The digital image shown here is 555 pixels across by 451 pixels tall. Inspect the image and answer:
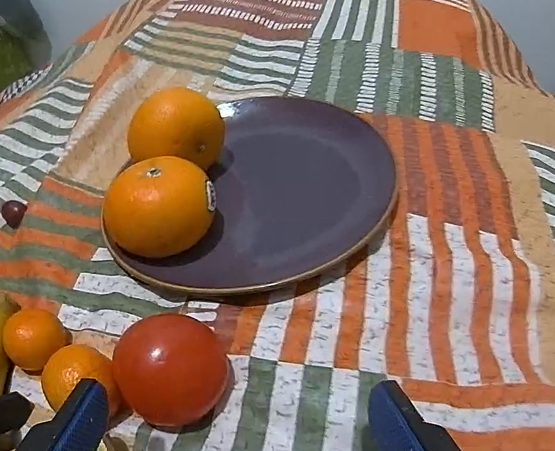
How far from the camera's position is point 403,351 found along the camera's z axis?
0.558 feet

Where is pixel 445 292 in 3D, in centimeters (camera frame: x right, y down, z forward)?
(8.8, 3.2, 18.8)

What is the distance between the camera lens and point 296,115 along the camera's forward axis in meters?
0.296

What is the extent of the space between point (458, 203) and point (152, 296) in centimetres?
19.4

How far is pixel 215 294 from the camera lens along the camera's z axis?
18.6 centimetres

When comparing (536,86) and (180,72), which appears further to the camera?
(536,86)

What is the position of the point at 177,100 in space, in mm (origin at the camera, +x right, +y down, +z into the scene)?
(-63, -83, 240)

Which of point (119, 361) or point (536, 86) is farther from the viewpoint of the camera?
point (536, 86)

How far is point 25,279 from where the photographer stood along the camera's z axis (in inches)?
8.16

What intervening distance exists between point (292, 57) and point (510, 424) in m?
0.410

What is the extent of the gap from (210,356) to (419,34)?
0.471 m

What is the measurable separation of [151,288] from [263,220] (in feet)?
0.248

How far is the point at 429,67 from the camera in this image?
0.389 m

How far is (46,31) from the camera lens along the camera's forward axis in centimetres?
128.5

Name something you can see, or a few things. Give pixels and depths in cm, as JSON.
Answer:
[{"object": "purple plate", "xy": [310, 197], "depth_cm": 23.8}, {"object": "striped patchwork cloth", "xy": [468, 310], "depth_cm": 18.3}, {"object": "red tomato", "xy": [171, 370], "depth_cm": 13.0}]

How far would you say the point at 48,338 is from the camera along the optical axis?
0.159 m

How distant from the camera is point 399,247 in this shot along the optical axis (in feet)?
0.680

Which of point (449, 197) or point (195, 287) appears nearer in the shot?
point (195, 287)
